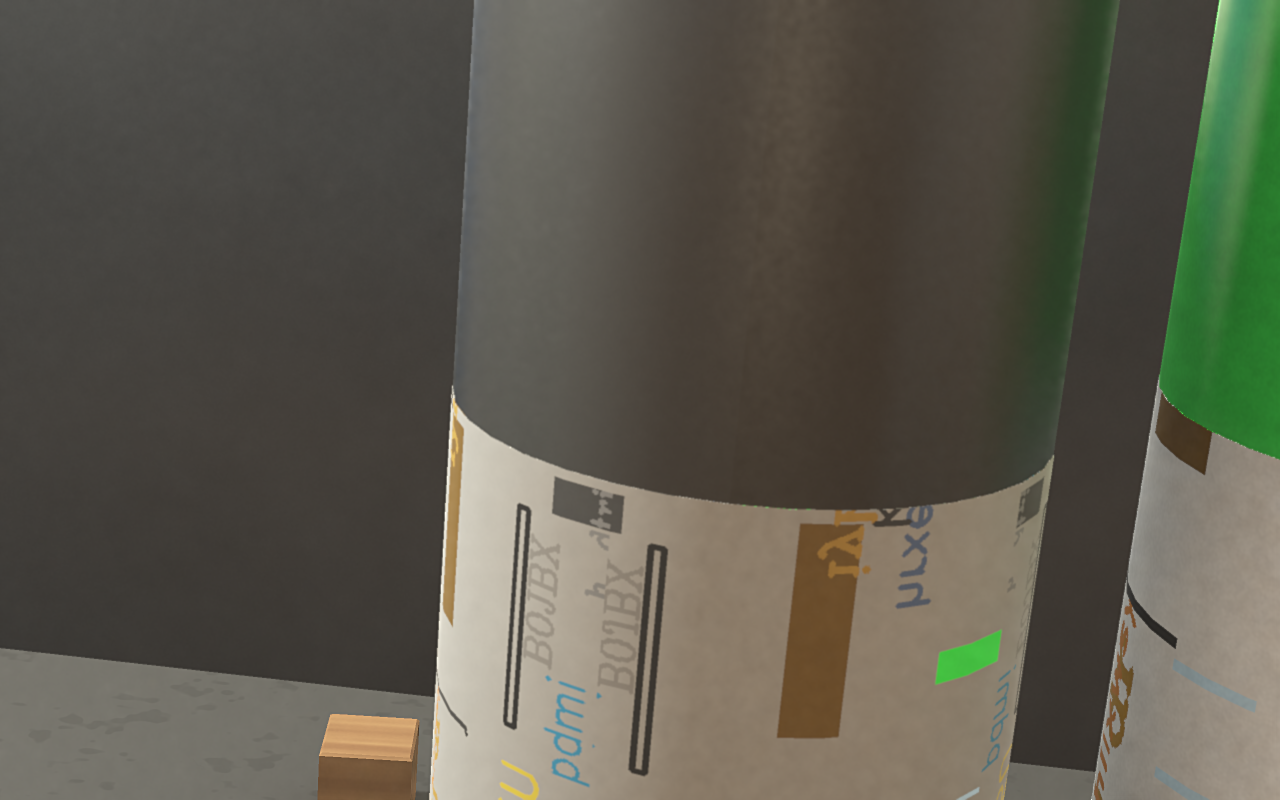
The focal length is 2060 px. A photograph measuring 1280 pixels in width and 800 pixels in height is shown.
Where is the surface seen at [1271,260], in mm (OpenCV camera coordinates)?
(91, -20, 295)

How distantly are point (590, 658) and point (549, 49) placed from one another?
80 mm

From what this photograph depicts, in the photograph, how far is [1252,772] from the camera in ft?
1.011

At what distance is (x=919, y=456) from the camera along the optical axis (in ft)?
0.863

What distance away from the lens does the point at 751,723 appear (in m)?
0.269

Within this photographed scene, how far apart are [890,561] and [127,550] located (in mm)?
645

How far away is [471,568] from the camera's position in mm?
288

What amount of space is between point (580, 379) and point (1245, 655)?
114 mm

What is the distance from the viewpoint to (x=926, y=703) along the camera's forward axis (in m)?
0.276

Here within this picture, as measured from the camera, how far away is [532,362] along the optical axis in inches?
10.59

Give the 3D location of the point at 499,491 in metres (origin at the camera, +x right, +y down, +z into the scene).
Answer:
(-0.019, 0.012, 0.279)

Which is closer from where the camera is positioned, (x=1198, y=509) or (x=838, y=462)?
(x=838, y=462)

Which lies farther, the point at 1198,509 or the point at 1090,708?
the point at 1090,708

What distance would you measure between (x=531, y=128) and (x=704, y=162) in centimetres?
2.6

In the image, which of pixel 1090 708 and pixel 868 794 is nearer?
pixel 868 794

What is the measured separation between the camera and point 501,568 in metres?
0.281

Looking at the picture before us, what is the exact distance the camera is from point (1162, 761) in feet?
1.059
